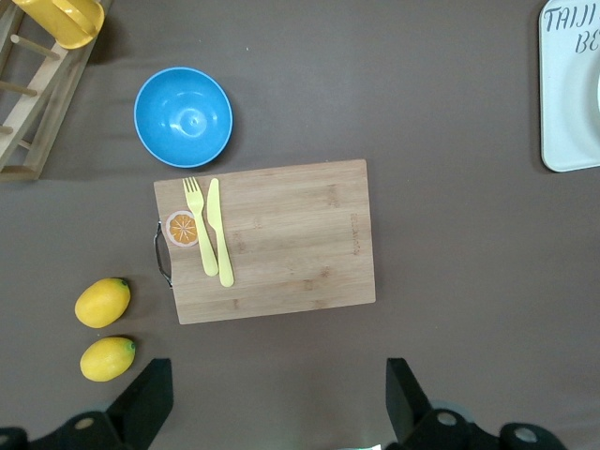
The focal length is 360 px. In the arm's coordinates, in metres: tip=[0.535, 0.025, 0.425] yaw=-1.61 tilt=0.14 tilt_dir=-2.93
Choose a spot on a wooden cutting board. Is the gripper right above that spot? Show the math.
Wooden cutting board: pixel (273, 240)
Going straight down, the gripper lands at: (287, 210)
Error right in the image ~ -0.023 m
Error up in the image ~ -0.047 m
Image right, in the arm's axes = (cos(yaw), sin(yaw)) = (cos(-1.61), sin(-1.61)) = (-0.039, -0.999)
Image up, in the arm's axes = (-sin(yaw), cos(yaw)) = (0.999, -0.039)
Move = error right * image right + error up * image up = -0.023 * (-0.039, -0.999) + (-0.047) * (0.999, -0.039) = (-0.046, 0.025) m
New position = tip + move = (0.535, 0.025) + (-0.046, 0.025) = (0.489, 0.050) m
Distance to move = sqrt((-0.046)**2 + 0.025**2) = 0.052 m
Lined up (within 0.02 m)? 0.052 >= 0.02, so no
